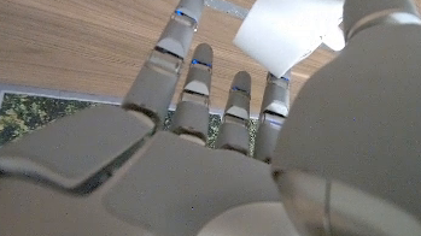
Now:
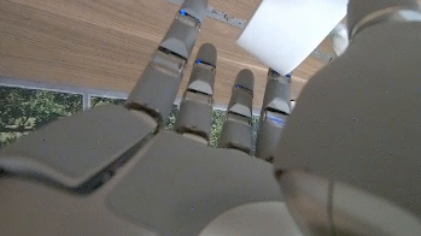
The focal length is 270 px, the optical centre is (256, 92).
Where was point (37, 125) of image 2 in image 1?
hidden
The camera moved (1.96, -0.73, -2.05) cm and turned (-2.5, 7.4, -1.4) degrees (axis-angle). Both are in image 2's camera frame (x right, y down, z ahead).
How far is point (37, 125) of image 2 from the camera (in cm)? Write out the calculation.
In image 1: hidden, so can't triangulate
Depth by eye: about 43.8 cm
